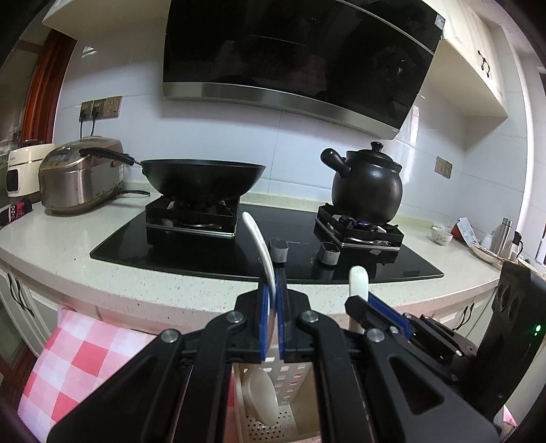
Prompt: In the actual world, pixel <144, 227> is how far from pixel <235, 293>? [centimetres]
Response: 29

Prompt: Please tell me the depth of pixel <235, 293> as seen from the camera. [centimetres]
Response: 28

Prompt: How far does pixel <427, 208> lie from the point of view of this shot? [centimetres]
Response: 96

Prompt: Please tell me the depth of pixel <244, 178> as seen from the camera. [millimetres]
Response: 429

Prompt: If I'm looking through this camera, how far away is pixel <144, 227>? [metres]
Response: 0.42

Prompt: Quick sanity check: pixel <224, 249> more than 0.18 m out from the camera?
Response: yep

